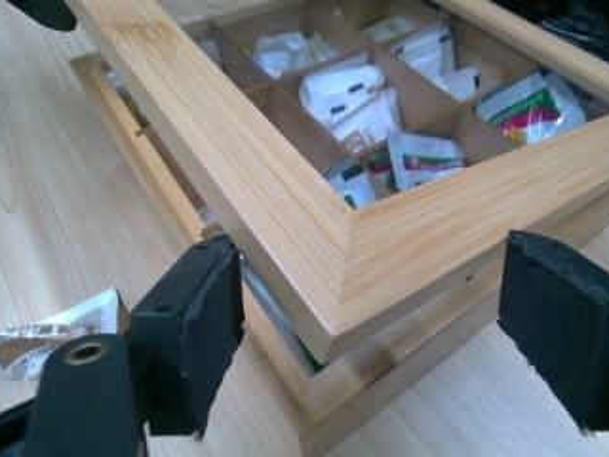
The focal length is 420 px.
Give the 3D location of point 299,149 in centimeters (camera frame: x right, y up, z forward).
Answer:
(-0.2, 4.1, 21.8)

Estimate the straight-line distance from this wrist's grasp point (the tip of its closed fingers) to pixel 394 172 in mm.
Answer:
77

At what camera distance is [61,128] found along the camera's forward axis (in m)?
0.31

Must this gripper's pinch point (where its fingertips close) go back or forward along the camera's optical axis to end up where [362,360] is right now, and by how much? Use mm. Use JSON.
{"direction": "forward", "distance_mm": 18}

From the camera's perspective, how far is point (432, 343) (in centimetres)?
14.9

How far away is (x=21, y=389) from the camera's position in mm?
202

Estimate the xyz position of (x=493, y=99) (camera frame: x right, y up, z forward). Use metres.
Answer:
(0.099, 0.067, 0.208)

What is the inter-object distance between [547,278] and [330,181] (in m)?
0.11

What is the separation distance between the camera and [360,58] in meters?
0.24

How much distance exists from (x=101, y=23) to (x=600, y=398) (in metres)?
0.19

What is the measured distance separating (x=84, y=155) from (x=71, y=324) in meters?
0.13

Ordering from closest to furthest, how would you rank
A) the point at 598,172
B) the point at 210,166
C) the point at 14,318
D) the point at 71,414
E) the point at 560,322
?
the point at 71,414 < the point at 560,322 < the point at 210,166 < the point at 598,172 < the point at 14,318

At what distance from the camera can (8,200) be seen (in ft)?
0.89

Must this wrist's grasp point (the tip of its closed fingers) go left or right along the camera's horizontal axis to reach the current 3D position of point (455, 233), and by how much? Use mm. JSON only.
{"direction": "right", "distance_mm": 19}

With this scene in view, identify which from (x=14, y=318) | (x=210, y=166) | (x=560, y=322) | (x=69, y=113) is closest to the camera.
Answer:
(x=560, y=322)

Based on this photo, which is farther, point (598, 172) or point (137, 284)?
point (137, 284)

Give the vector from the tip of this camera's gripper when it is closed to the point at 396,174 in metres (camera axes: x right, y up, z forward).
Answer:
(0.023, 0.030, 0.066)

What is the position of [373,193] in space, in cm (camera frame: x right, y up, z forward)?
(3.0, 1.5, 17.3)

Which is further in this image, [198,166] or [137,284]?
[137,284]

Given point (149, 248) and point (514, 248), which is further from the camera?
point (149, 248)

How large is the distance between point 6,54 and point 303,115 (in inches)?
12.55

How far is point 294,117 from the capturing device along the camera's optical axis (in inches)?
8.27

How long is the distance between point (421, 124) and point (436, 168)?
2.3 cm

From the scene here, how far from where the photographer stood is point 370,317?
0.08 m

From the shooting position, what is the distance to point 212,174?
0.10m

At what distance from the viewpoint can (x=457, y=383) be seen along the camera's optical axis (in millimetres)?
196
